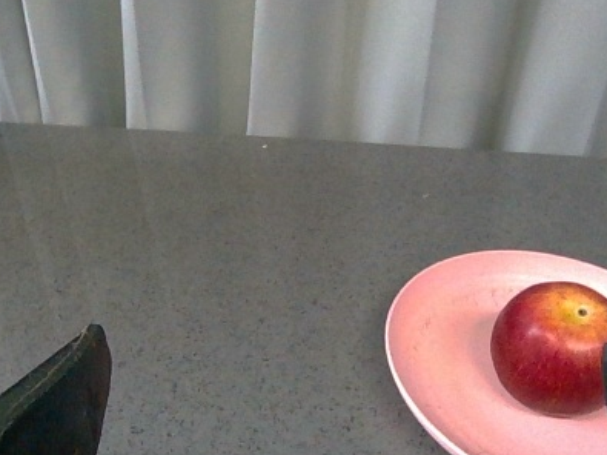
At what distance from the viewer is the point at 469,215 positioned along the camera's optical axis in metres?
0.60

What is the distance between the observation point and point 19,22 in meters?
0.70

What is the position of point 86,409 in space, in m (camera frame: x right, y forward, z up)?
(-0.032, 0.091, -0.027)

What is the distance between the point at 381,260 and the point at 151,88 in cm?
36.4

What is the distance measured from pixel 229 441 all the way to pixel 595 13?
554 mm

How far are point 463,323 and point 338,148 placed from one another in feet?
1.07

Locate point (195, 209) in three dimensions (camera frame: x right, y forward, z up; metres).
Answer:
(-0.106, 0.604, 0.017)

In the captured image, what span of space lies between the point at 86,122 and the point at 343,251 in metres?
0.41

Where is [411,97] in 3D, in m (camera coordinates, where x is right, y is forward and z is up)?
(0.122, 0.700, 0.148)

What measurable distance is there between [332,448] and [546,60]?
1.639ft

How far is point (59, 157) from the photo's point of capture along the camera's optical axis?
701 mm

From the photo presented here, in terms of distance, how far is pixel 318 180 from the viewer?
659 mm

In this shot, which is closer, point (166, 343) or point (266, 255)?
point (166, 343)

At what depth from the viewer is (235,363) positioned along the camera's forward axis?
0.42m

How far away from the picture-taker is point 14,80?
0.74 m

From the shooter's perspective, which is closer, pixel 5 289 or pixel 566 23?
pixel 5 289

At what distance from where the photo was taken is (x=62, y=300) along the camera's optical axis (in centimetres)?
48.2

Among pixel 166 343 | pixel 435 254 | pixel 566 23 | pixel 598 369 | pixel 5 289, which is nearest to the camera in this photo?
pixel 598 369

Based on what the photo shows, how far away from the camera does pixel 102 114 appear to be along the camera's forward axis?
0.77 meters

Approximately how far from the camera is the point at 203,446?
0.37 m

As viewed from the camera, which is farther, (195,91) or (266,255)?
(195,91)

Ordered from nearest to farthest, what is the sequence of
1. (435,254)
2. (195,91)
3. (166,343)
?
1. (166,343)
2. (435,254)
3. (195,91)

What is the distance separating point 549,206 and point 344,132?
10.13 inches
